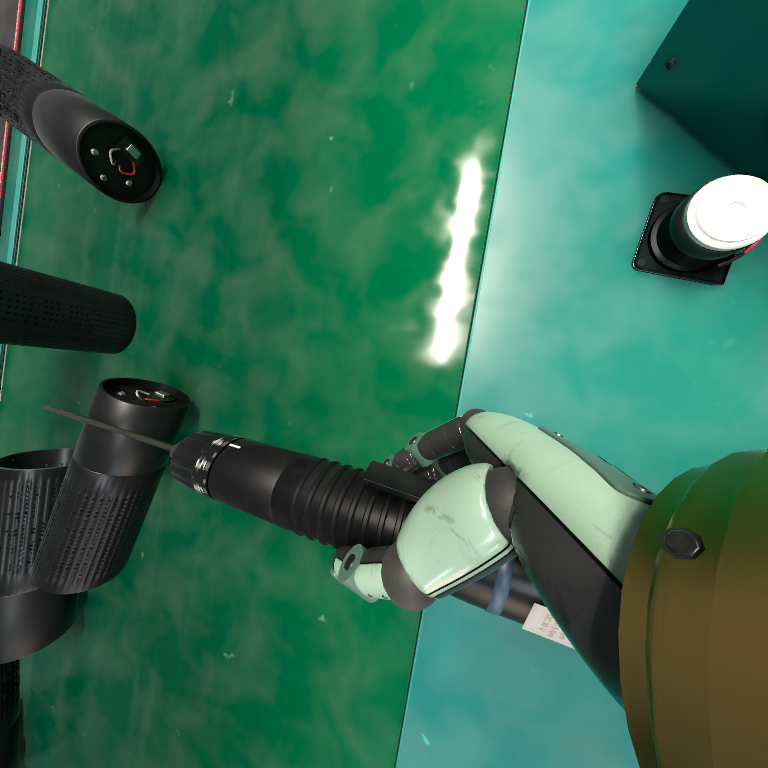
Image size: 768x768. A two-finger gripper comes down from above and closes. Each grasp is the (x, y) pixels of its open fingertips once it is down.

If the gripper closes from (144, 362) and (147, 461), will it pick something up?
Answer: Yes

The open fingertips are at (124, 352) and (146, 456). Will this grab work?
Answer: Yes

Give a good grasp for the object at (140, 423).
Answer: [[126, 443], [161, 377]]

